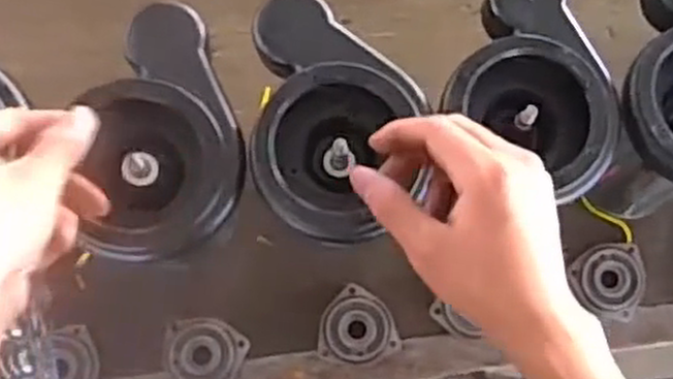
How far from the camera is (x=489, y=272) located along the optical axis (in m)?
0.394

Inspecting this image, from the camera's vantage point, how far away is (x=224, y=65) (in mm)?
724

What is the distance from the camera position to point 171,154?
53.1 centimetres

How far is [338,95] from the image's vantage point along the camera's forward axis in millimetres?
556

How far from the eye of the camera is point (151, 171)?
53.0cm

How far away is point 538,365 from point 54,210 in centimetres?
26.8

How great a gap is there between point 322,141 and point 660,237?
1.123 ft

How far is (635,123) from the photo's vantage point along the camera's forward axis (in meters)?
0.539

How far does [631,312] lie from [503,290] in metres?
0.342

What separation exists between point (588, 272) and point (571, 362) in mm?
314

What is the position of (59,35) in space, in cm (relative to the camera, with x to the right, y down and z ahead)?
(-24.1, -13.4, 73.7)

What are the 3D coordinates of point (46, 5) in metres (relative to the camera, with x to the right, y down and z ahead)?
(-0.254, -0.161, 0.746)

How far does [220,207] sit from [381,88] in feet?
0.432

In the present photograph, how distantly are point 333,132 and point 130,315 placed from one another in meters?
0.277

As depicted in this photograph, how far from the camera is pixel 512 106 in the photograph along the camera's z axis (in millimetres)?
556

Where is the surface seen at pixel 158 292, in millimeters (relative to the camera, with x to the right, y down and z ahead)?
(-153, 91, 710)

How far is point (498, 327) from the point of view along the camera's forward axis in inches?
15.79

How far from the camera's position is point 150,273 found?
710 millimetres
